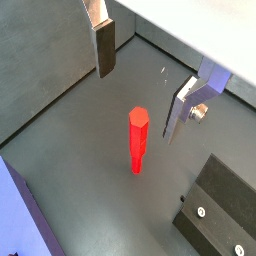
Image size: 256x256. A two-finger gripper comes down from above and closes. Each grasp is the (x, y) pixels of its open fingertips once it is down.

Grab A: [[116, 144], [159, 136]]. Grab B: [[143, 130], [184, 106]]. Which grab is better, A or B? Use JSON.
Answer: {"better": "A", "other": "finger_hits_object"}

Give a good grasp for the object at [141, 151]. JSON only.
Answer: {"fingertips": [[120, 135], [155, 139]]}

